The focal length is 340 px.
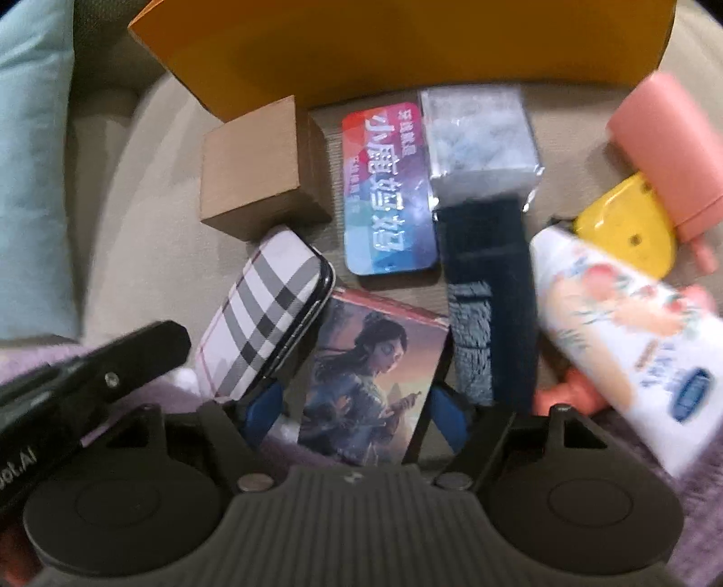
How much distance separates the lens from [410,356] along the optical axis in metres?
0.134

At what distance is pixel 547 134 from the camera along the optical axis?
138 mm

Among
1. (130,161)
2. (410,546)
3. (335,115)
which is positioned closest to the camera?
(410,546)

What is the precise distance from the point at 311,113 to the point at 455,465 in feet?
0.654

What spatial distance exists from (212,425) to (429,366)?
0.281 feet

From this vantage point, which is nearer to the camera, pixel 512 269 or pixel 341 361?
pixel 512 269

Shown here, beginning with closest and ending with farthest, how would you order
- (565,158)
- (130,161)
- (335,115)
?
(565,158)
(335,115)
(130,161)

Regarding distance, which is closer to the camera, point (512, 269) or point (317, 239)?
point (512, 269)

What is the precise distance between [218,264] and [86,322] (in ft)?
0.568

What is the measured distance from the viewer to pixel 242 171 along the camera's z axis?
0.139 m

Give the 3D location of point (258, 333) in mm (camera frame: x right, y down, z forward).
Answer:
(-47, 12, 150)

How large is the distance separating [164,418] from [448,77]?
0.652 feet

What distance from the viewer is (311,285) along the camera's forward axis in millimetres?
143

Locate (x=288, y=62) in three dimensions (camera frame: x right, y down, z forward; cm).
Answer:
(-3.8, -12.7, 14.0)

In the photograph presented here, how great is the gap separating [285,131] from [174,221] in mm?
120

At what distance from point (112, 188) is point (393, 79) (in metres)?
0.276

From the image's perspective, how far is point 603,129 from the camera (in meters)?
0.129

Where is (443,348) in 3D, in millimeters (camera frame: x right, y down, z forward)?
(33, 17, 133)

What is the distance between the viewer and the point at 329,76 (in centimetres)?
15.2

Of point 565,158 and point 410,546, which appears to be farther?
point 565,158

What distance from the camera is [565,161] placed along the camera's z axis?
0.441ft

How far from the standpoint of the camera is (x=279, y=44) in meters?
0.127

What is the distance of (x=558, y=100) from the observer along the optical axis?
0.137 metres
